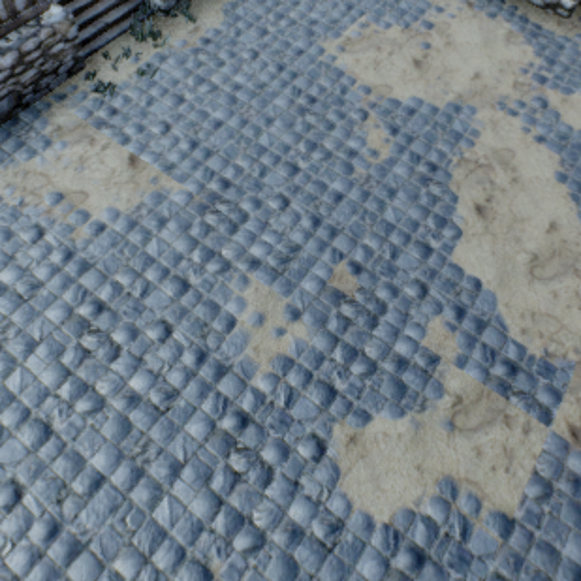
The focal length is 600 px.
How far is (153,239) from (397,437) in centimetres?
350

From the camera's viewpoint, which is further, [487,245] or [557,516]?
[487,245]

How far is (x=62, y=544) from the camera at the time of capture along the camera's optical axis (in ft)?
18.7

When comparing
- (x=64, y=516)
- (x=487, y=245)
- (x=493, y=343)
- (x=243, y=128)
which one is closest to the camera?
(x=64, y=516)

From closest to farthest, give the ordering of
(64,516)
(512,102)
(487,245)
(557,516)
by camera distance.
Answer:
(64,516)
(557,516)
(487,245)
(512,102)

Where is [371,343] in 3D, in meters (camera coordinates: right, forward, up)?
(0.89, 6.81, -0.52)

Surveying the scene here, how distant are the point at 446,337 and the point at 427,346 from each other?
0.26 m

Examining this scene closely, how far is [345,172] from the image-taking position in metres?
7.88

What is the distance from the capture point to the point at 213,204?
7.48 metres

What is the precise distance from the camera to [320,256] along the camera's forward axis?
726cm

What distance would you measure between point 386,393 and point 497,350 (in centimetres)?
140

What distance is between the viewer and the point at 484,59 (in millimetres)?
9193

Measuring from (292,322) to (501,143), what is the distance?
4.14m

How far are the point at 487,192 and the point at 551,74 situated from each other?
9.47 ft

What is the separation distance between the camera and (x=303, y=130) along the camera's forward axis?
8.16m

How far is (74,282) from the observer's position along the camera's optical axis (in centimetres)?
683

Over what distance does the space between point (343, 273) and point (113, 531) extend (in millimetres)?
3491

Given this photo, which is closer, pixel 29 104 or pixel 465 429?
pixel 465 429

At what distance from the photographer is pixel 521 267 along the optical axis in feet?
24.4

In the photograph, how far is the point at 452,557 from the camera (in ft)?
19.5

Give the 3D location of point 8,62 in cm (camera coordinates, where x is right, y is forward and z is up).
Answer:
(-357, 720, 290)

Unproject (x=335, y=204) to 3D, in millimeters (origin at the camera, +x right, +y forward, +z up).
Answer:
(581, 7634, 1155)

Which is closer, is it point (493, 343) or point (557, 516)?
point (557, 516)
